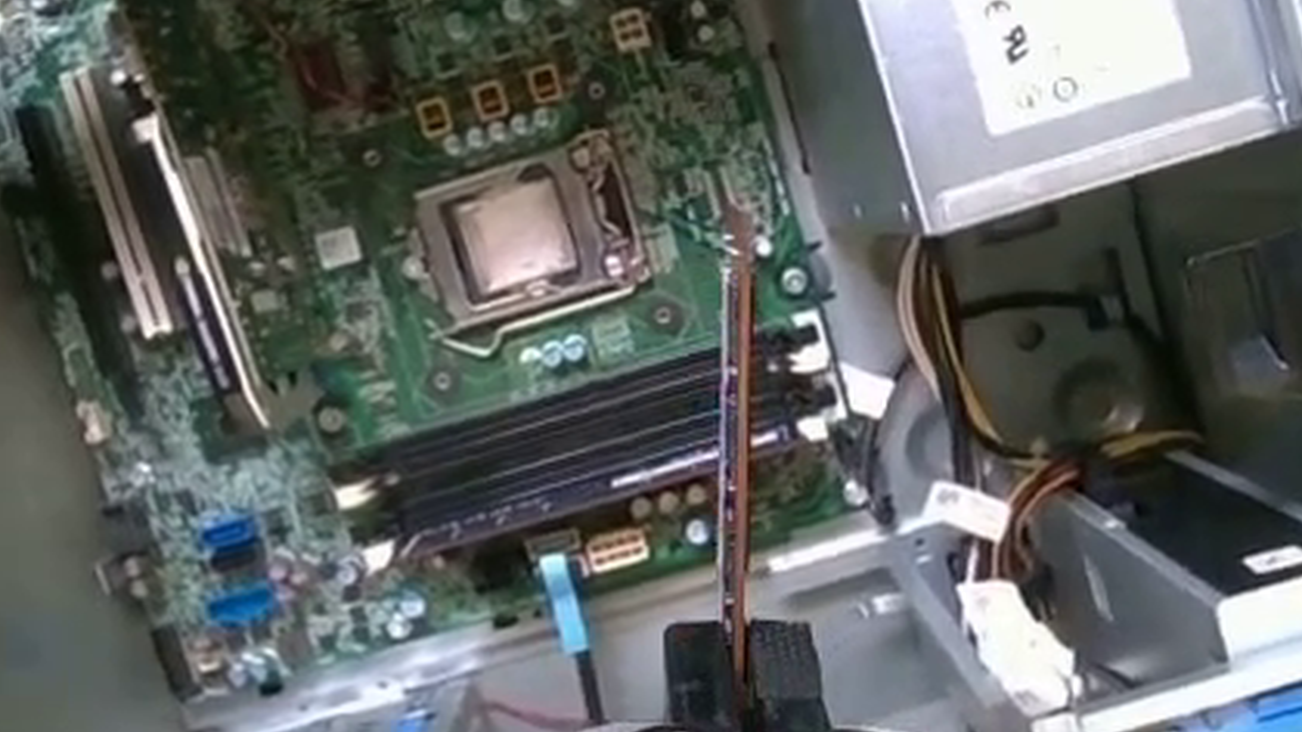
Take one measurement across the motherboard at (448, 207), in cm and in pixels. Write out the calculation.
Real span: about 24.4 cm
Opposite edges: (48, 318), (771, 118)
Span in the image = sqrt((771 - 48)^2 + (318 - 118)^2) = 750 px
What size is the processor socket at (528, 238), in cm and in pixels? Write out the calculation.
Real span: about 6.5 cm
Opposite edges: (433, 270), (627, 205)
Span in the image = sqrt((627 - 433)^2 + (270 - 205)^2) = 205 px
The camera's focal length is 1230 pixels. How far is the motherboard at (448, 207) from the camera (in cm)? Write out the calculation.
Distance from the camera = focal length * real span / span in the image = 1230 * 24.4 / 750 = 40.0 cm
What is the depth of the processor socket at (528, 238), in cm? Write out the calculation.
Distance from the camera = focal length * real span / span in the image = 1230 * 6.5 / 205 = 39.0 cm
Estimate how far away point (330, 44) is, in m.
0.391
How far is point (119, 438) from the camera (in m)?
0.403
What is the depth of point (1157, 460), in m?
0.364
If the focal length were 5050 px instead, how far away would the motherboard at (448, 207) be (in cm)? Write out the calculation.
Distance from the camera = focal length * real span / span in the image = 5050 * 24.4 / 750 = 164.3 cm
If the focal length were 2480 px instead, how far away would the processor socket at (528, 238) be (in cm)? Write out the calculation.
Distance from the camera = focal length * real span / span in the image = 2480 * 6.5 / 205 = 78.6 cm
